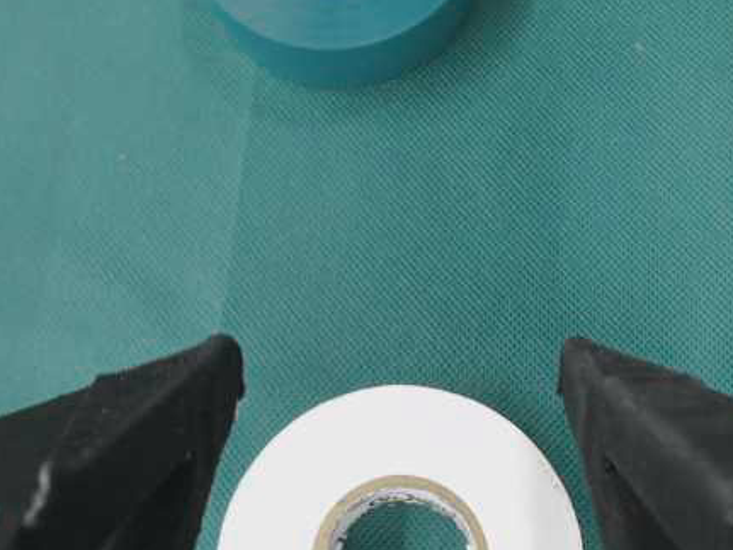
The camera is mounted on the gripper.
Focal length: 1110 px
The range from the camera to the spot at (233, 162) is 279 millimeters.
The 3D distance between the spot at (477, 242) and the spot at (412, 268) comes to 17 millimeters.
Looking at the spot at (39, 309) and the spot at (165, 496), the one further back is the spot at (39, 309).
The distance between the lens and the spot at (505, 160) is 272 millimeters.
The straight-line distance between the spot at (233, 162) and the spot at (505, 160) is 68 millimeters.
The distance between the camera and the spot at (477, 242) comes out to 265 millimeters.
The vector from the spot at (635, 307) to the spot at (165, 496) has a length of 153 millimeters.
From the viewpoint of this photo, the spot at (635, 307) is 256 millimeters away.
